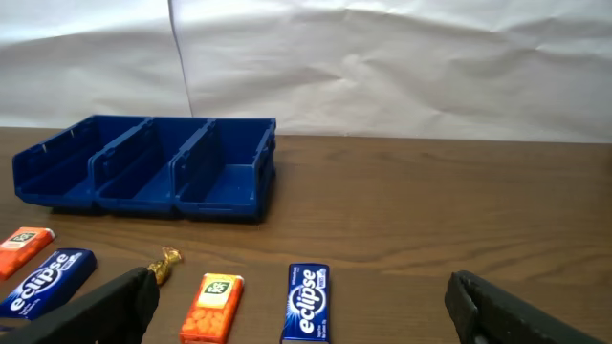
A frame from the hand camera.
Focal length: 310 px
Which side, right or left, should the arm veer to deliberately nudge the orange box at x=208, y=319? left
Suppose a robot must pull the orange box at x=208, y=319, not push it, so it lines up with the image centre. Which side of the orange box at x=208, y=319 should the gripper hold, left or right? right
